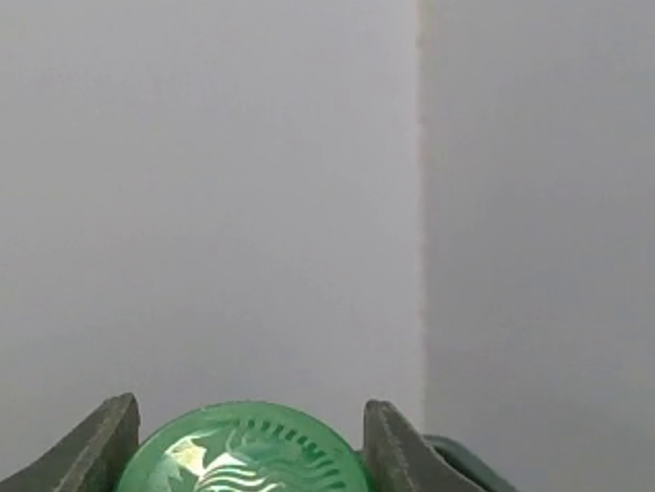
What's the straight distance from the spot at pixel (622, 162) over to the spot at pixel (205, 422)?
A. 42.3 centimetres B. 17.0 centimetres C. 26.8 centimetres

A. 42.3 centimetres

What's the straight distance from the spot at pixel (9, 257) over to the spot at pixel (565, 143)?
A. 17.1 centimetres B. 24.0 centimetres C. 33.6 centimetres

C. 33.6 centimetres

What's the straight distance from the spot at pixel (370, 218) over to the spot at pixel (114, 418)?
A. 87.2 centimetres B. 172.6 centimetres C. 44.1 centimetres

C. 44.1 centimetres

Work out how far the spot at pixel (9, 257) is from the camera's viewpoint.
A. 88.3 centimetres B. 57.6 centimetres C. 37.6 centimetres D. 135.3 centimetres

C. 37.6 centimetres

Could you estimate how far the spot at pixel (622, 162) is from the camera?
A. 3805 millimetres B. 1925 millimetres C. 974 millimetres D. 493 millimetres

D. 493 millimetres

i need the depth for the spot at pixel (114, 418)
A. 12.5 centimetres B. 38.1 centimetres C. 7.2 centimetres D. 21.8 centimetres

A. 12.5 centimetres

